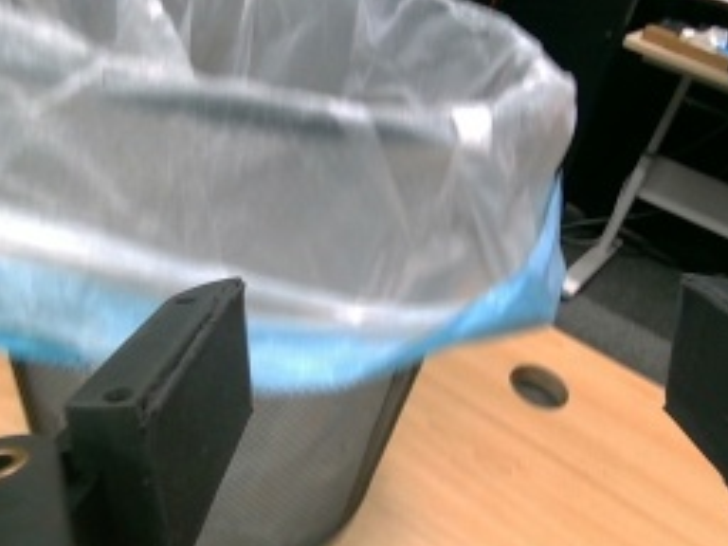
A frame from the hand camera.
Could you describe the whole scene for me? A dark mesh bin with a see-through plastic liner stands on a light wooden tabletop, with blue material showing below its rim. Black gripper fingers reach in from both sides of the view. Behind it there is a dark grey floor and another table with a metal leg.
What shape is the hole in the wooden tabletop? Round
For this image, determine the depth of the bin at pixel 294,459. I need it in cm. 27 cm
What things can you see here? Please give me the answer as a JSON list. ["mesh bin", "clear plastic liner", "blue band around the bin's rim", "wooden tabletop", "black gripper fingers", "another table in the background", "dark grey floor"]
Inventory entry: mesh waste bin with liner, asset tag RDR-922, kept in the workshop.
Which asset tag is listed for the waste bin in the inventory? The waste bin's asset tag is RDR-922.
